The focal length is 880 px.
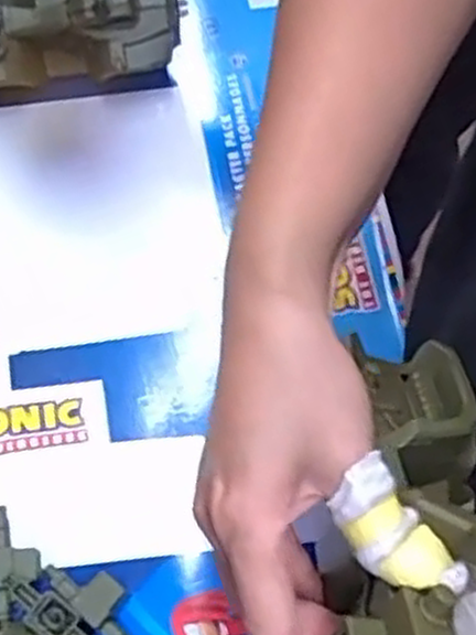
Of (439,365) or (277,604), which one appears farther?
(439,365)

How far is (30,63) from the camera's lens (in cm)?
60.9

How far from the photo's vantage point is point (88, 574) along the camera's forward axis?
47.7 cm

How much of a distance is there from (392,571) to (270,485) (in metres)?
0.05

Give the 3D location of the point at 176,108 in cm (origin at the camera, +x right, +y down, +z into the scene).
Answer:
(-4.5, -15.3, 66.5)

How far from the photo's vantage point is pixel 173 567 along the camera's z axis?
48.0 cm

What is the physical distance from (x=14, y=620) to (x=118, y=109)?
358 millimetres

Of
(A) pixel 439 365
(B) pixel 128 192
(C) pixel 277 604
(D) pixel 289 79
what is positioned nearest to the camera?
(C) pixel 277 604

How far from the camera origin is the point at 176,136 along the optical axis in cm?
68.7

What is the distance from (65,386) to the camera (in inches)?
20.99

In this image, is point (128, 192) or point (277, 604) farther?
point (128, 192)

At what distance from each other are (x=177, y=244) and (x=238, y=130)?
6.06 inches

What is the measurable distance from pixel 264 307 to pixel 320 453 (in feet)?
0.17

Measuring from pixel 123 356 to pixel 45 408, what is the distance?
0.188 ft

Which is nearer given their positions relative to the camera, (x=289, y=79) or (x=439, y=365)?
(x=289, y=79)

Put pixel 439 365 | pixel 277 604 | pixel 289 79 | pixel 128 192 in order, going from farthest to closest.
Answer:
1. pixel 128 192
2. pixel 439 365
3. pixel 289 79
4. pixel 277 604

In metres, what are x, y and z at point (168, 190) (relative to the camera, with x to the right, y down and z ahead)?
(-0.056, -0.102, 0.721)

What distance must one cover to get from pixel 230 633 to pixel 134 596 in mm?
56

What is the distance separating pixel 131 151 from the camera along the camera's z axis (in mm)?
669

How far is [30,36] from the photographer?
60.1 centimetres

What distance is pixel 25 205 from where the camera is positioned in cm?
65.6

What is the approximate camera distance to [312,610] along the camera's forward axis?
0.30 metres

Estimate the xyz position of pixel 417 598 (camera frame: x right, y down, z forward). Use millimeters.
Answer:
(55, 87, 266)
